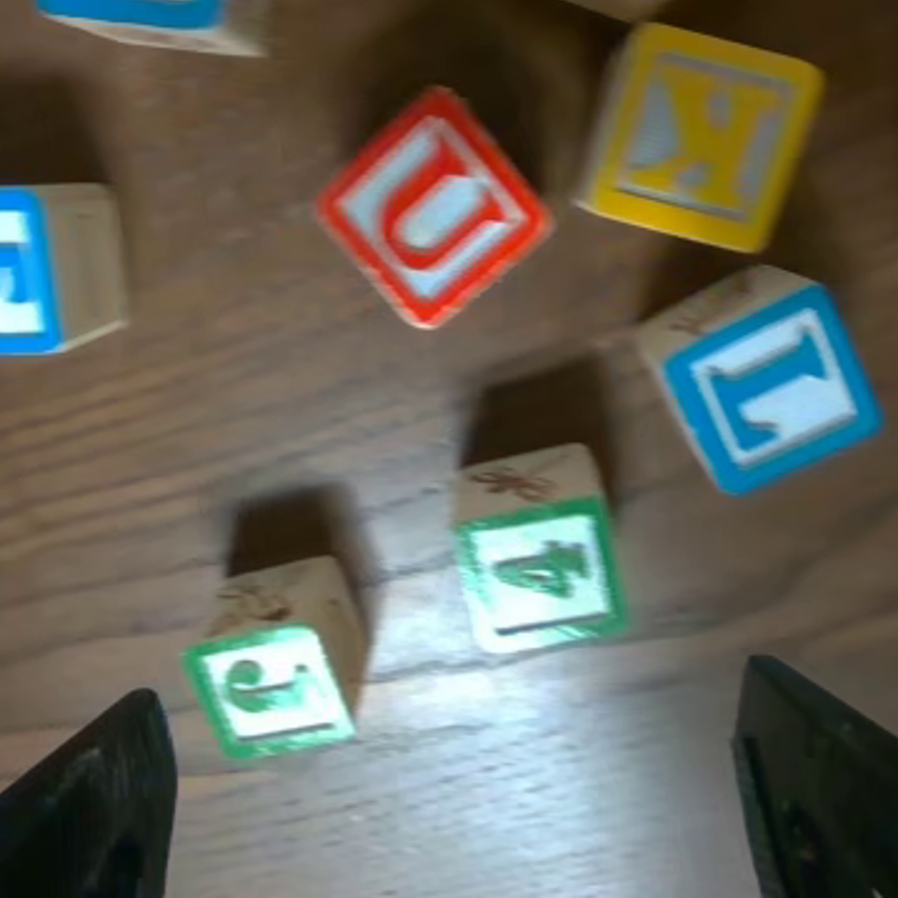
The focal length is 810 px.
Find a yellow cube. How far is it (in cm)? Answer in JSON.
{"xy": [714, 98], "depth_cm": 13.0}
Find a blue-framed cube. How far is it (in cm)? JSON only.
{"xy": [751, 348], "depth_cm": 14.2}
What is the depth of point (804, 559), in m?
0.19
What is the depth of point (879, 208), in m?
0.16
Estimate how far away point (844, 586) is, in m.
0.19
